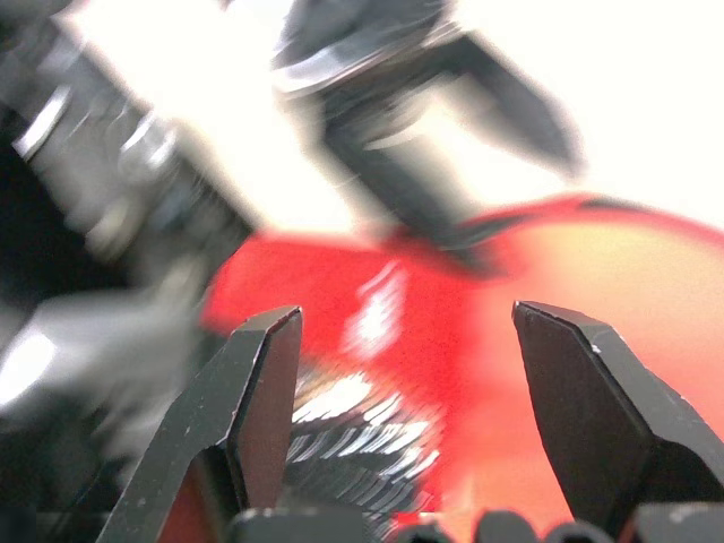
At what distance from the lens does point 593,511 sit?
7.1 cm

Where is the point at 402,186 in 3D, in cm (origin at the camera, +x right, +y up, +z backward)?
(1.6, 3.0, -15.6)

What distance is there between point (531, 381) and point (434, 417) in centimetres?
9.2

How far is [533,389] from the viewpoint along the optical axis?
96 mm

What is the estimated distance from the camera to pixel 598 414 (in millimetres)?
69

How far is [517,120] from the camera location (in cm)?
16.6

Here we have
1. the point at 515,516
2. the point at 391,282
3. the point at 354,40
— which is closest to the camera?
the point at 515,516

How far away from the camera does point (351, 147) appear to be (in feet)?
0.517

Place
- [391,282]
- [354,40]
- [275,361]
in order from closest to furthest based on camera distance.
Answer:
1. [275,361]
2. [354,40]
3. [391,282]

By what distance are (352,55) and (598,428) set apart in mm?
132

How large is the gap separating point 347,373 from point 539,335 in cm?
11.3

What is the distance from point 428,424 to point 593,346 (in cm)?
12.0

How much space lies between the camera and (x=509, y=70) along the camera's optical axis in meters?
0.163

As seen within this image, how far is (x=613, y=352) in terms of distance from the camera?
0.237ft

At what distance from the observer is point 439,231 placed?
15.5cm

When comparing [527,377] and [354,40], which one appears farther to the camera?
[354,40]

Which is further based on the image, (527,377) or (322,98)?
(322,98)

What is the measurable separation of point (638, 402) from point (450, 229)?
9.8 cm

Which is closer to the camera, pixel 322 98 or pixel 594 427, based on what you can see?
pixel 594 427

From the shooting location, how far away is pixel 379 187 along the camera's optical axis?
157mm

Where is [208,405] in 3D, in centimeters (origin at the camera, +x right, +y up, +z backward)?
(-2.2, -2.0, -6.5)

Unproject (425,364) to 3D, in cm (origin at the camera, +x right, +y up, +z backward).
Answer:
(3.0, -4.0, -19.0)
